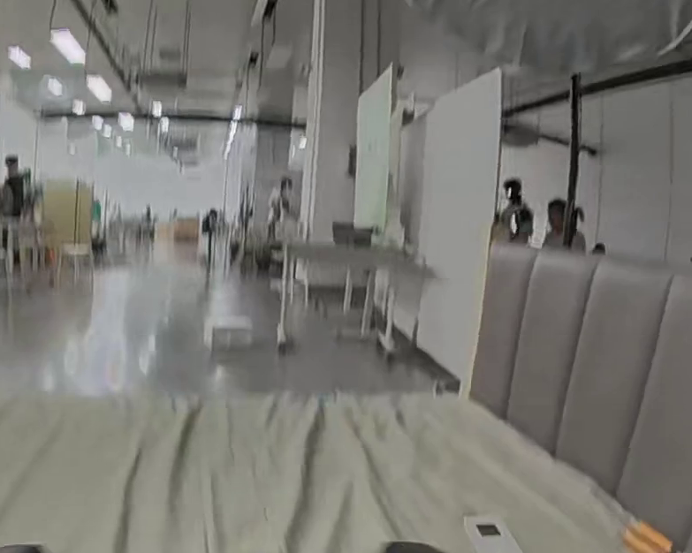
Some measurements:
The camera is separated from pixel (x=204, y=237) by 6.78 metres.
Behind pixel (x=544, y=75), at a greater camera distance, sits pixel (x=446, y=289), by 2.06 metres.
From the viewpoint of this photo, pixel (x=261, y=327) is 3.99 metres away.
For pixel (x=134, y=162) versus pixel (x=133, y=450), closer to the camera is pixel (x=133, y=450).
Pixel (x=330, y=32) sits 5.90 metres from the camera.
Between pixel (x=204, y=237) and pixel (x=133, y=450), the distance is 6.39 metres.
